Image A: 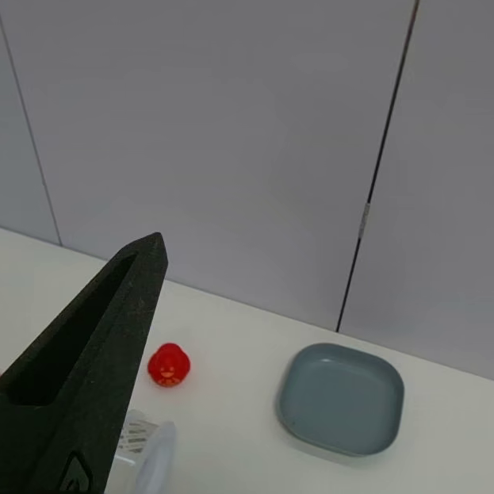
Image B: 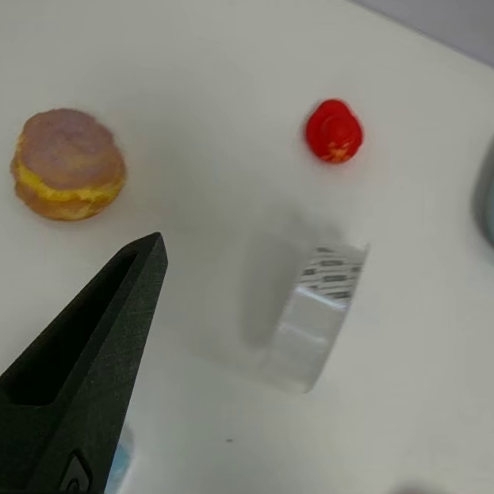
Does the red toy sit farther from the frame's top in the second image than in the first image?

no

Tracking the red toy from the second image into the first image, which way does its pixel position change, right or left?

left

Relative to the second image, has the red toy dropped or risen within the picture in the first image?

dropped

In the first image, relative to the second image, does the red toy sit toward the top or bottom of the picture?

bottom

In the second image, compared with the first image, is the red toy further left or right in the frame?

right

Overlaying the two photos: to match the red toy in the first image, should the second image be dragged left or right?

left

